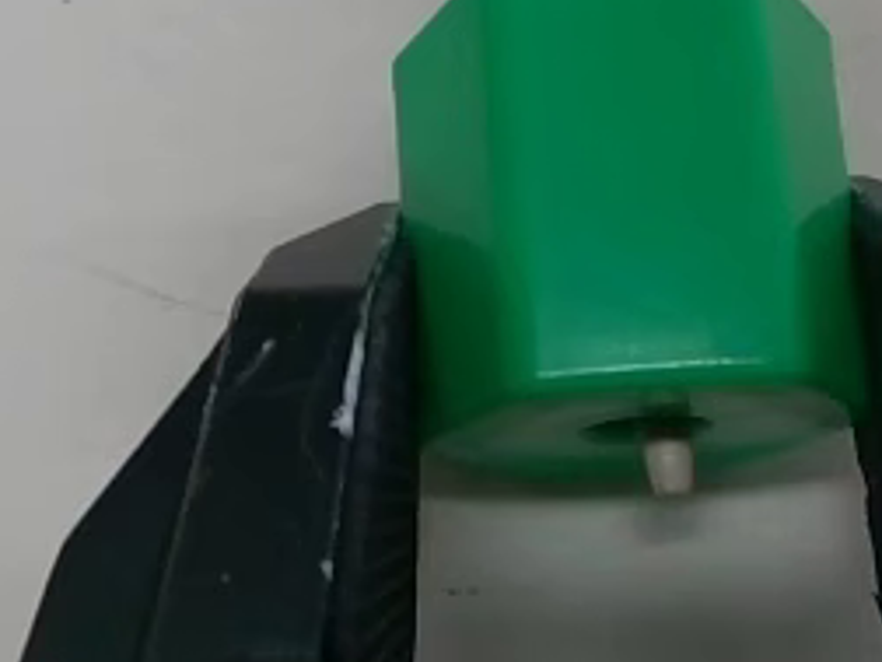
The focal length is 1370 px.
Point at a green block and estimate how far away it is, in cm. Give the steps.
Pixel: (621, 127)
Edge pixels: (408, 230), (848, 197)
Size in the image = √((848 − 408)² + (230 − 197)²) = 441 px
Physical size ≈ 2.9 cm
Distance = focal length × physical size ÷ size in the image = 1370 × 2.9 ÷ 441 = 9.0 cm
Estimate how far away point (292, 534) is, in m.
0.06
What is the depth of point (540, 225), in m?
0.08
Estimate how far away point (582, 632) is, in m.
0.09
